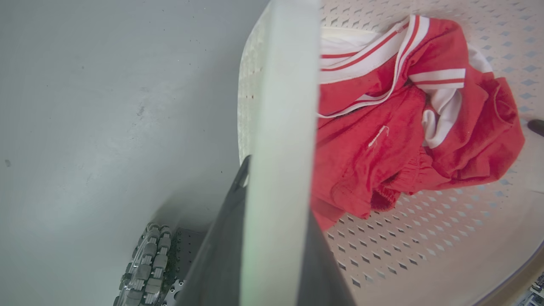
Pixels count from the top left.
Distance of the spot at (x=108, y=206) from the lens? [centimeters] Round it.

Approximately 41 cm.

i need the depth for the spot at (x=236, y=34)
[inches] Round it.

Approximately 14 in.

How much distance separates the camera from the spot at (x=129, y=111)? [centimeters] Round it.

Approximately 38 cm.

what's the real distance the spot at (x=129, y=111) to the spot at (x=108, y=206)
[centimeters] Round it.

Approximately 20 cm.

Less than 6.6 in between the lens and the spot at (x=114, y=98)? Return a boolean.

False

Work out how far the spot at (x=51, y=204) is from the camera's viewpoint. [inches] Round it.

Approximately 15 in.

